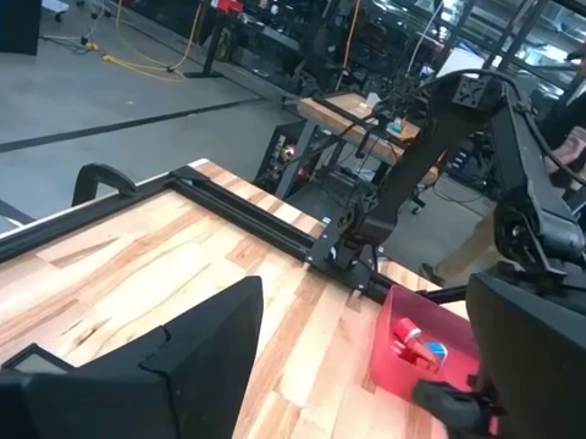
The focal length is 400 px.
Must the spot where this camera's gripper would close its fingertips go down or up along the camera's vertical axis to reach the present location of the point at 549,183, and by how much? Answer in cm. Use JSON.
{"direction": "up", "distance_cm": 5.8}

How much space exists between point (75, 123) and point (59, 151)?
457 millimetres

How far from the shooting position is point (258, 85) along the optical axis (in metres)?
5.260

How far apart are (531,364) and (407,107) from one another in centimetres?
191.2

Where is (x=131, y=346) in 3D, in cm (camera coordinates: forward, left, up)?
(6.9, 2.7, -2.1)

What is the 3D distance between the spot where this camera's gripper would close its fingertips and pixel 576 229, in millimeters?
362

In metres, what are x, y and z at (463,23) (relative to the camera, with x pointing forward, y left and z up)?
(3.774, -1.695, 1.954)

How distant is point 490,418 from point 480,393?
24mm

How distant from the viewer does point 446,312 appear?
0.685 metres

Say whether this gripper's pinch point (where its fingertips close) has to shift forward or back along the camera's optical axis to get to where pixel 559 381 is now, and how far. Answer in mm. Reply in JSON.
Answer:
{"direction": "back", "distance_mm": 42}

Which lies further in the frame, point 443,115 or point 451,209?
point 451,209

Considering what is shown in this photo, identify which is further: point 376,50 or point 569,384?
point 376,50

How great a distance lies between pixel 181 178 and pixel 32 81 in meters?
3.103

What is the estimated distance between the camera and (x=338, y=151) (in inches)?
120.60

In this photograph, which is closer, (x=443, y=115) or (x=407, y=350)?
(x=443, y=115)

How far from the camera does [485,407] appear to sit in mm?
326

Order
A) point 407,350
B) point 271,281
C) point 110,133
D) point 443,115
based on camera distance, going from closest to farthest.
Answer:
point 443,115
point 407,350
point 271,281
point 110,133

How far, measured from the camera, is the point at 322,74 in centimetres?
453.7

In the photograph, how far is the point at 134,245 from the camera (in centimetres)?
63.6

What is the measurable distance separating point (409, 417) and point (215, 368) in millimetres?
555

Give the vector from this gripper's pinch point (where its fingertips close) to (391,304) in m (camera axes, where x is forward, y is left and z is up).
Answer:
(0.525, -0.139, -0.119)

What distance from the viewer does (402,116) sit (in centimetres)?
187.1

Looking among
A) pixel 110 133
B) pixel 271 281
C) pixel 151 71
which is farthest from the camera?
pixel 151 71

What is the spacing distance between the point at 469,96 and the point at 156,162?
264.7 cm

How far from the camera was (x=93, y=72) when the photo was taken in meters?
3.860

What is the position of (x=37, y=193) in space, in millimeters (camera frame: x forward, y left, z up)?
(2124, 1281, 132)

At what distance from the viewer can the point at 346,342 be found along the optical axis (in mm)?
624
